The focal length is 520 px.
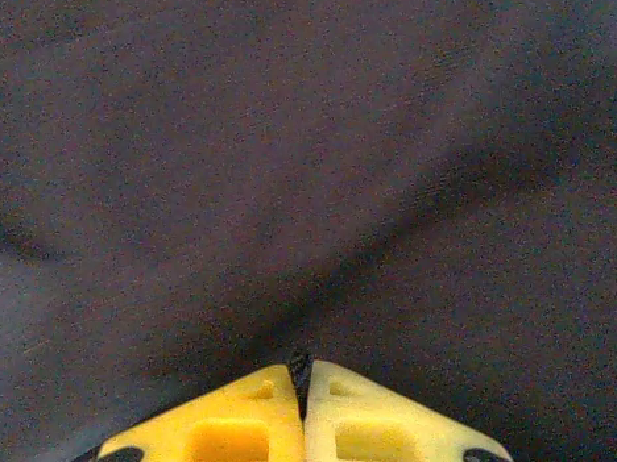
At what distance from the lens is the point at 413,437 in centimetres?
7.0

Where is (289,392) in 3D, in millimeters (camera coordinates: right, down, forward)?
(-3, 25, 81)

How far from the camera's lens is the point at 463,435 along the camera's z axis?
0.069m

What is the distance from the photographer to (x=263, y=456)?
0.071 metres

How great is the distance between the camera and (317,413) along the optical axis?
73 millimetres

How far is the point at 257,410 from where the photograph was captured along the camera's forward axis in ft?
0.245

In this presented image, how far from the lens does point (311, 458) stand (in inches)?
2.50

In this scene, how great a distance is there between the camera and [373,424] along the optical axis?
0.073 m

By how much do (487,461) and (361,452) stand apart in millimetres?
18

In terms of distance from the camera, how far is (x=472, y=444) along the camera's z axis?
6.7 cm

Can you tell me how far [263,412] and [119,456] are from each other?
0.020 meters

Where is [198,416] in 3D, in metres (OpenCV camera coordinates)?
(-0.015, 0.026, 0.073)

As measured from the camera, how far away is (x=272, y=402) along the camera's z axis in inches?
3.05

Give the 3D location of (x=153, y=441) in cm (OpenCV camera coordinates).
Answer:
(-2.0, 2.7, 6.6)
